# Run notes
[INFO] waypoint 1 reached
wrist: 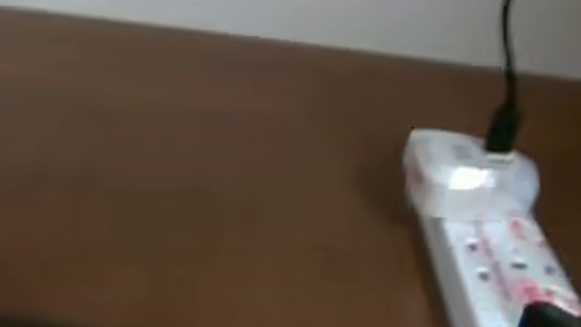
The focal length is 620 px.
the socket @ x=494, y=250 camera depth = 14 inches.
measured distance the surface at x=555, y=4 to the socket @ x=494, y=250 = 14 inches.
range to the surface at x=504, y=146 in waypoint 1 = 15 inches.
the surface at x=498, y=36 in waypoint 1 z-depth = 25 inches.
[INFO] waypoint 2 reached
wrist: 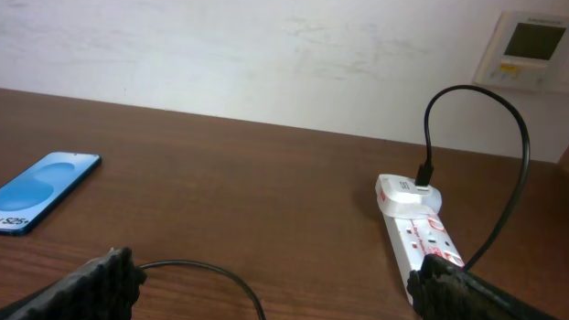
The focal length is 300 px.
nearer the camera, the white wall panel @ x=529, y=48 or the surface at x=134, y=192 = The surface at x=134, y=192.
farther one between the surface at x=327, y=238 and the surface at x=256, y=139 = The surface at x=256, y=139.
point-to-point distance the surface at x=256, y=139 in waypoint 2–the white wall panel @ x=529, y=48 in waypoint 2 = 20 inches.
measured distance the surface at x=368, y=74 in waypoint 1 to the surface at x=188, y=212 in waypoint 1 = 11 inches.
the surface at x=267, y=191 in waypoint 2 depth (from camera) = 17 inches.
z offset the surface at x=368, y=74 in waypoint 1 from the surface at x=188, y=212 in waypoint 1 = 8 inches.
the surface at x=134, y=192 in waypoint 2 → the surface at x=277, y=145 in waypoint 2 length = 10 inches.
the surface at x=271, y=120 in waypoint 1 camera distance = 19 inches.
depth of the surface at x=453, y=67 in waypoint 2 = 22 inches.
